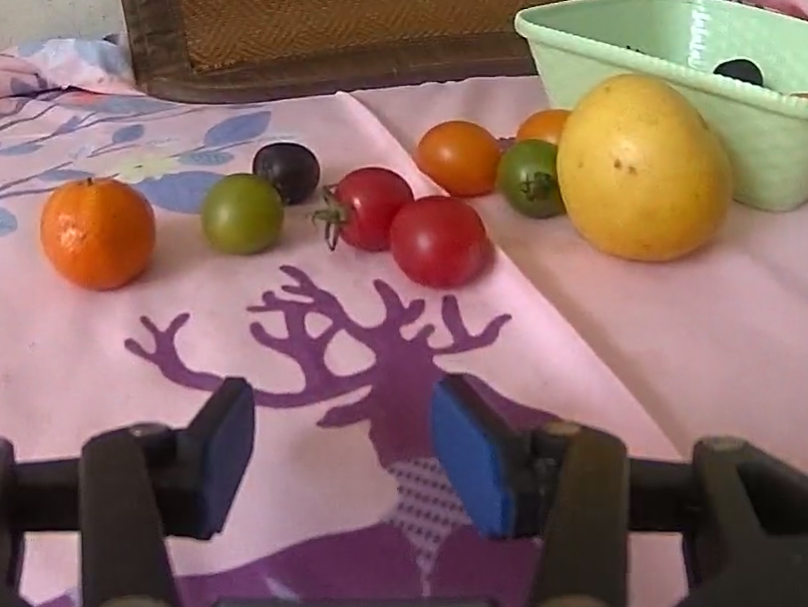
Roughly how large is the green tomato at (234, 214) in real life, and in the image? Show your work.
Actual size ~ 2.8 cm
Edges: (201, 214), (283, 214)
Size in pixels = 283 - 201 = 82 px
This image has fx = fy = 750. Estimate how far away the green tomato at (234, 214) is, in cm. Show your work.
Distance = focal length * actual size / size in pixels = 750 * 2.8 / 82 = 25.6 cm
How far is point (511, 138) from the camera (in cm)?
34.0
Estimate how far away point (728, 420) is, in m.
0.176
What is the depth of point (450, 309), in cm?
22.5
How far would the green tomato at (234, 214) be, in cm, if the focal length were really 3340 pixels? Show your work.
Distance = focal length * actual size / size in pixels = 3340 * 2.8 / 82 = 114.0 cm
